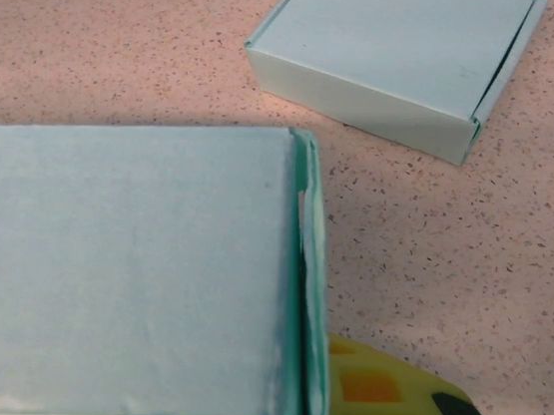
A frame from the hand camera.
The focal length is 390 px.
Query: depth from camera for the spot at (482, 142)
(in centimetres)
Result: 23.3 centimetres
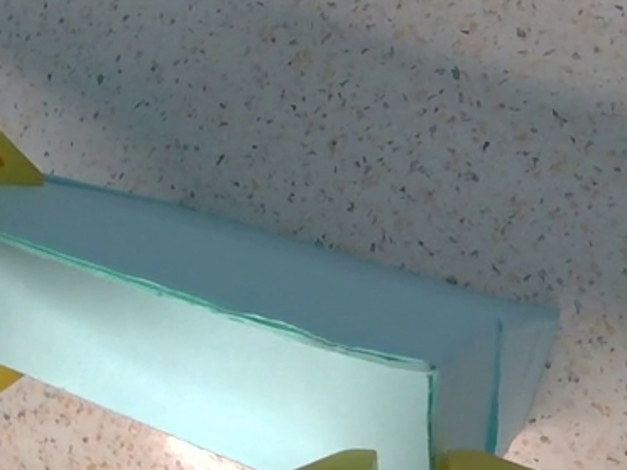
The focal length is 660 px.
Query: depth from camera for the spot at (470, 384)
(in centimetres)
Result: 12.3 centimetres
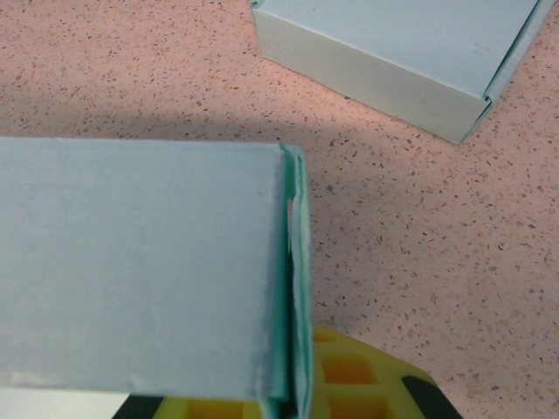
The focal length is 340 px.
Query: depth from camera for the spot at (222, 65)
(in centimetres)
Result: 25.0 centimetres
